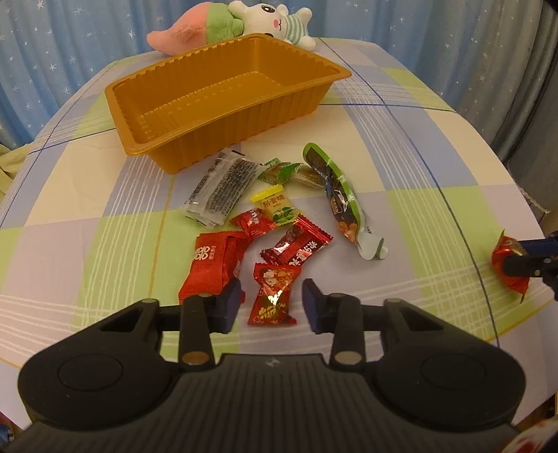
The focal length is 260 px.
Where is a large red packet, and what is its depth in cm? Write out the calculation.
Position in the image: (219, 252)
Endpoints: (192, 261), (237, 276)
Size in the image = √((237 - 192)² + (276 - 261)²) = 47 px
True size ≈ 3.5 cm
Distance from the camera = focal length × true size / size in the image = 260 × 3.5 / 47 = 19.4 cm
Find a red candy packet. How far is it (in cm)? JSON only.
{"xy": [270, 308], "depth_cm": 16.7}
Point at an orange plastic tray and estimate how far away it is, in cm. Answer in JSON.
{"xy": [192, 104], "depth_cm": 34.4}
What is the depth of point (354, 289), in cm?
18.8
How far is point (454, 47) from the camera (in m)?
0.555
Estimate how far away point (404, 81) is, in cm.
41.5
